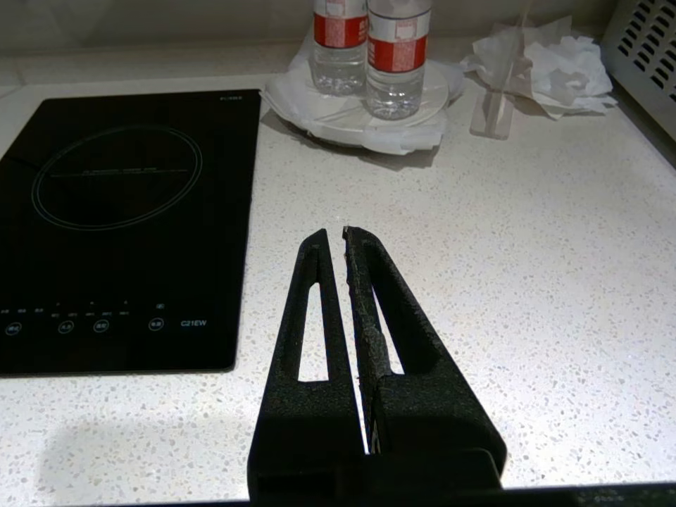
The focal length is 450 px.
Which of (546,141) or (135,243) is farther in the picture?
(546,141)

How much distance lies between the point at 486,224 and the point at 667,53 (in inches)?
11.41

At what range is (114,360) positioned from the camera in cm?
33.1

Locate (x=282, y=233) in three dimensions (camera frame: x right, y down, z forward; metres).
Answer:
(-0.054, -0.019, 0.430)

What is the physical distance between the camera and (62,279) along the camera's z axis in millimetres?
383

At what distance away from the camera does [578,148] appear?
52.8 cm

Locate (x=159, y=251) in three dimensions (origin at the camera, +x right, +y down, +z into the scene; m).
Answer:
(-0.164, -0.002, 0.407)

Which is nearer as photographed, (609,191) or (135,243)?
(135,243)

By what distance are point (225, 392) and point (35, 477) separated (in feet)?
0.429

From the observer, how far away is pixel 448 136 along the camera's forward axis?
1.773ft

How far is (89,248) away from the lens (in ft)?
1.336

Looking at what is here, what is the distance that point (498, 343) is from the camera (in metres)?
0.356

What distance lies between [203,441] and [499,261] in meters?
0.285

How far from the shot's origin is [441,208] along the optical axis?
0.457m

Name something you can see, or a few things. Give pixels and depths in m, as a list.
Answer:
- counter (522,282): 0.397 m

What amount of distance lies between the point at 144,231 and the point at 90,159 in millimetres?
149

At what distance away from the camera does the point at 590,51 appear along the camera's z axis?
23.24 inches

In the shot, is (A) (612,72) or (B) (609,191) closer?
(B) (609,191)
